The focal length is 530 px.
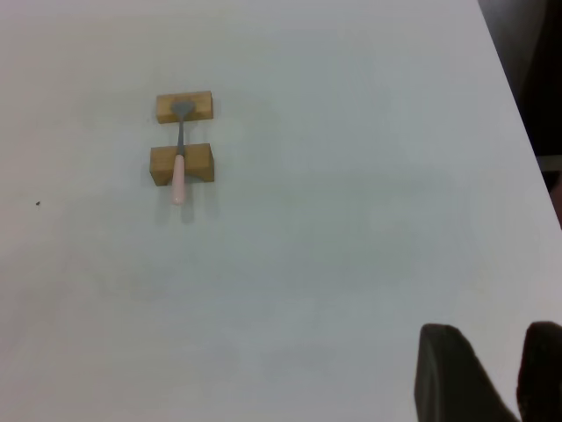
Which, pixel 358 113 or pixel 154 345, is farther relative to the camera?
pixel 358 113

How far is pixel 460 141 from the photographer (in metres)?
0.591

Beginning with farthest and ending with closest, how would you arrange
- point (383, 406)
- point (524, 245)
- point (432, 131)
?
point (432, 131) → point (524, 245) → point (383, 406)

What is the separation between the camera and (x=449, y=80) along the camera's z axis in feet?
2.091

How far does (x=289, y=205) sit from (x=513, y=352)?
0.247 meters

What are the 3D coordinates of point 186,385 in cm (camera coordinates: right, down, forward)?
(-7.7, 14.6, 46.1)

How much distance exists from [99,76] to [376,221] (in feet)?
1.239

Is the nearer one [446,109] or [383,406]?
[383,406]

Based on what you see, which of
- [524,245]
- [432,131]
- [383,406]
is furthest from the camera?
[432,131]

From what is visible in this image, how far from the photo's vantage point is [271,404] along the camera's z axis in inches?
17.76

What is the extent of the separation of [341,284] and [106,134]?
12.34 inches

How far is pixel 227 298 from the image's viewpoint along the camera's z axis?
1.642 ft

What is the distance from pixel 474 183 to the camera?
1.842 ft

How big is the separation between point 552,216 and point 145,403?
16.79 inches

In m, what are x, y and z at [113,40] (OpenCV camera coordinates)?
(-0.206, -0.222, 0.684)

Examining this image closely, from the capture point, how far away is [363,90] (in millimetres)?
632

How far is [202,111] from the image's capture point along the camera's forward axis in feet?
1.998

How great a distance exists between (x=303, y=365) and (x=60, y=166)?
1.108 feet

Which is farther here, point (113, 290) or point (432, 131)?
point (432, 131)

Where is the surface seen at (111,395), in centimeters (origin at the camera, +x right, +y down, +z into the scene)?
(-14.0, 15.3, 45.8)

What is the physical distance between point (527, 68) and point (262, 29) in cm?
79.7

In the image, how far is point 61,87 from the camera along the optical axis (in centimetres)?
64.4

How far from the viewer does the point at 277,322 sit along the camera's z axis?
1.600 feet
